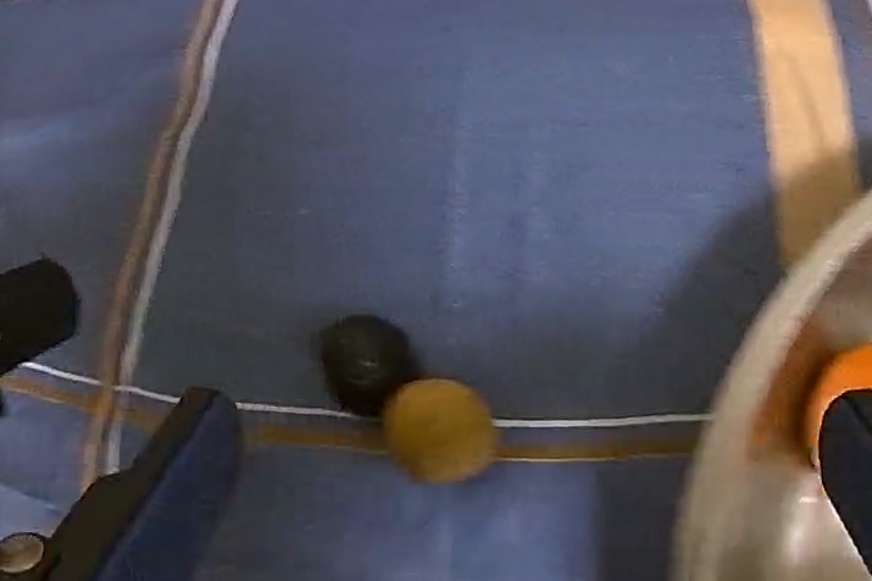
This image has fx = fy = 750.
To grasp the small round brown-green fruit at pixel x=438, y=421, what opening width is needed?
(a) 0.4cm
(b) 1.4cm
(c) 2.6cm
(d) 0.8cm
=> (c)
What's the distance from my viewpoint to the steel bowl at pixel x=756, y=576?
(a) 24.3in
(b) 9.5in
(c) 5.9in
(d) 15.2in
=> (c)
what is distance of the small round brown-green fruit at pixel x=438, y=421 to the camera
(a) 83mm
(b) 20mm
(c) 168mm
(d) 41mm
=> (c)
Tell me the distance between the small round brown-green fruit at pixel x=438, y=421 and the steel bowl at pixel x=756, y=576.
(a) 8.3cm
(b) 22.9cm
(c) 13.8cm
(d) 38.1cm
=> (a)
